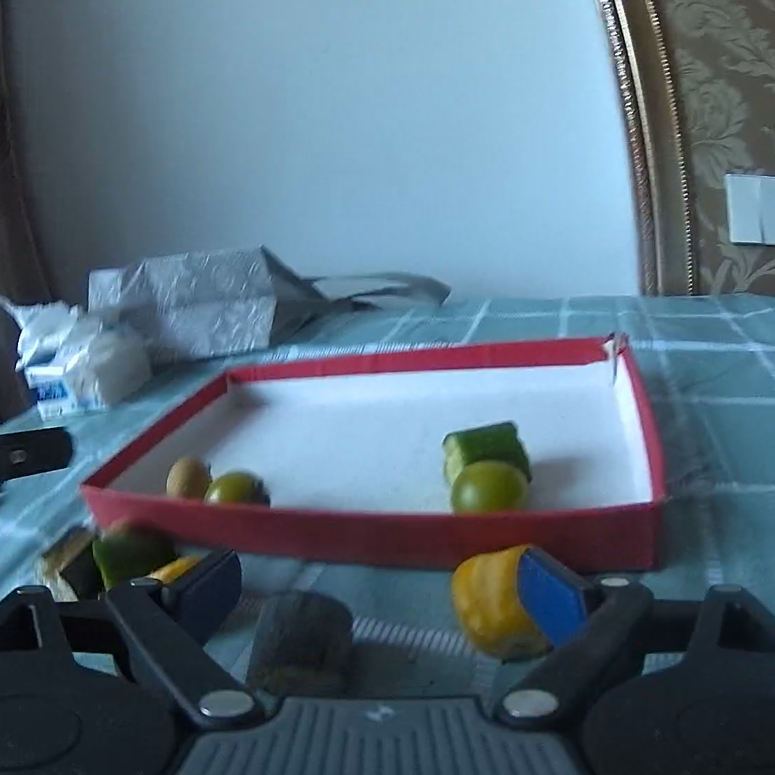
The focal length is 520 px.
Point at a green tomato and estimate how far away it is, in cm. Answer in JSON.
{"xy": [488, 486], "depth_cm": 21.2}
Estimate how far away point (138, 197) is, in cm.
87.1
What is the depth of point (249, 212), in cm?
81.3
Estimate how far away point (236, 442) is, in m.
0.366
